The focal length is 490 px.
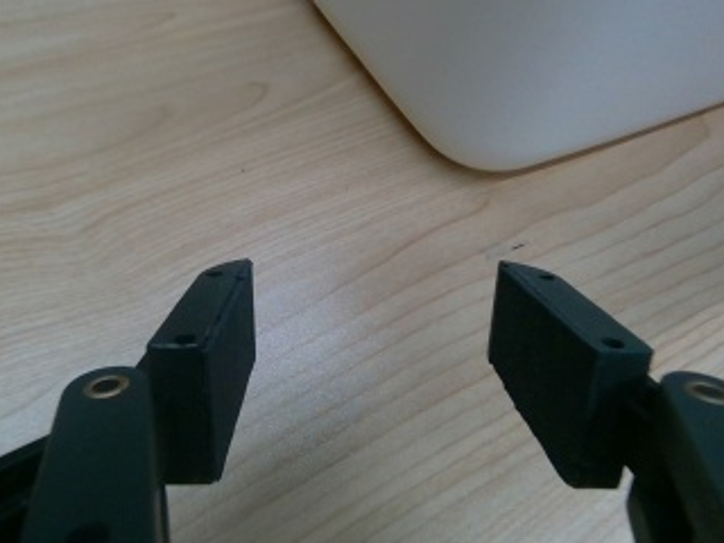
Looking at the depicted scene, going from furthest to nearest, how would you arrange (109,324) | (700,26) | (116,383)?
(700,26)
(109,324)
(116,383)

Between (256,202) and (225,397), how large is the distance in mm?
107

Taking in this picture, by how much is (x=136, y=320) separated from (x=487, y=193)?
13.6cm

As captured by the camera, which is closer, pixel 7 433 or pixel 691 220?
pixel 7 433

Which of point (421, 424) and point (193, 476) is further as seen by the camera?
point (421, 424)

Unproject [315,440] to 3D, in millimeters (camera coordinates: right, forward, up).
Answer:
(-13, 137, -47)

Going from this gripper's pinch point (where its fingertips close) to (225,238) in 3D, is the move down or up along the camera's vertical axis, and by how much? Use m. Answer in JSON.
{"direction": "up", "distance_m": 0.019}

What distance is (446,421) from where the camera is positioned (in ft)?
0.479

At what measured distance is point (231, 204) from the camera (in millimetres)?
173

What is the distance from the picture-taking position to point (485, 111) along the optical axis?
17.6 centimetres

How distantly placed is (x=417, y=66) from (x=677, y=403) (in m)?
0.151

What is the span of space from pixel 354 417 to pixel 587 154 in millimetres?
154

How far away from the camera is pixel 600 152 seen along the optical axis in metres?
0.219

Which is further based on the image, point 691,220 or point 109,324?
point 691,220

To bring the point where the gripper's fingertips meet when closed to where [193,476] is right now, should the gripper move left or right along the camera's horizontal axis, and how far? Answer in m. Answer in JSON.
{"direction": "left", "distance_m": 0.027}

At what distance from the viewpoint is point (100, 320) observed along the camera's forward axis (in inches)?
5.62

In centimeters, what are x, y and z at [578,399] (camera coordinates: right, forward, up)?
(3.3, 7.7, -1.9)

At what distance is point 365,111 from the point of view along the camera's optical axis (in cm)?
20.9

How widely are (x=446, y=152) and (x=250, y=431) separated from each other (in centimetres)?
12.4

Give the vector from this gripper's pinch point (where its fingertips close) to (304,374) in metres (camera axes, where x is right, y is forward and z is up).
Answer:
(-0.019, 0.032, -0.023)

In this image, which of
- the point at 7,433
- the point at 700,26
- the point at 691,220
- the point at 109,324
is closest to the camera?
the point at 7,433

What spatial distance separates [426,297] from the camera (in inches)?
6.57

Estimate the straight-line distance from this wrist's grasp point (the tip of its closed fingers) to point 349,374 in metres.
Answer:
0.042

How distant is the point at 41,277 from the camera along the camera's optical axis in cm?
14.6

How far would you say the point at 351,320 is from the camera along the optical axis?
0.518ft

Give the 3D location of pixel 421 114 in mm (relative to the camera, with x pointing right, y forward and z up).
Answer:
(23, 191, 60)

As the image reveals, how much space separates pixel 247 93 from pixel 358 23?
5.4 cm
